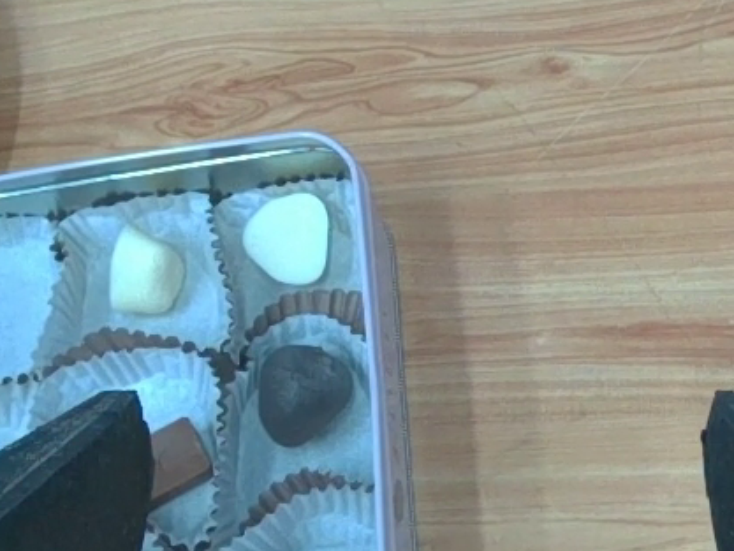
Distance from camera: which is greater, the spot at pixel (669, 492) or the spot at pixel (488, 7)?
spot at pixel (488, 7)
Would you say the spot at pixel (58, 432) is behind the spot at pixel (416, 367), depth-wise, from the camera's view?
no
For this image, determine the depth of the spot at pixel (210, 326). Report lengths in m. Number only.
0.390
How far off is the spot at pixel (544, 481) from whoever took this picture? Report lengths in m. Number only.
0.376
From the spot at pixel (669, 492), how far is the spot at pixel (622, 514)? Report lengths in m. Number only.
0.017
How far back from the lens is the spot at pixel (622, 514)? Report lengths in m. Number only.
0.367
How far is the spot at pixel (210, 326) located from the spot at pixel (544, 481)? Report lengths in m. Number only.
0.124
Report the point-to-point distance between the spot at pixel (488, 7) and the spot at pixel (58, 432). Report lengths in m. Number only.
0.359
